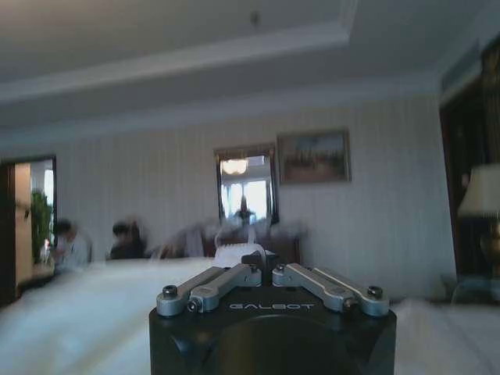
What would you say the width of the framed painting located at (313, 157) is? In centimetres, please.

That'd be about 79.8 centimetres.

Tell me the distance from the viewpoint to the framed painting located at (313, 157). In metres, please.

Estimated at 3.506 metres.

